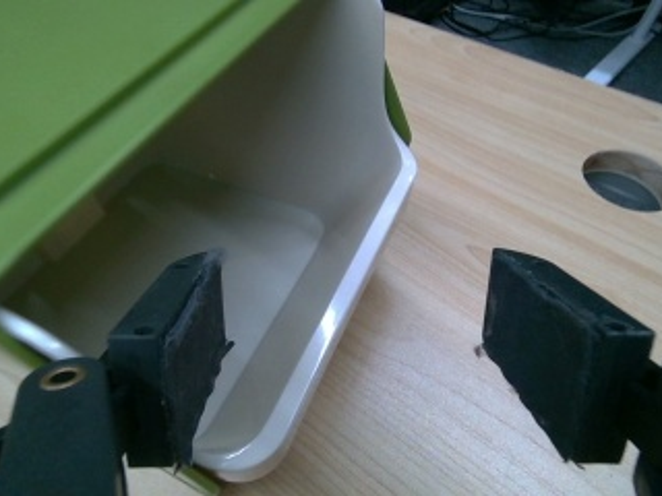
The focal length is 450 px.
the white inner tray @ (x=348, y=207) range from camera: 215 mm
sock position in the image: Sock not found
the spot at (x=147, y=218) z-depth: 235 mm
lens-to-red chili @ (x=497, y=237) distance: Red chili not found
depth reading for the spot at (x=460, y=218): 242 mm
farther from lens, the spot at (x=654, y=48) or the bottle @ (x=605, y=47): No bottle in view
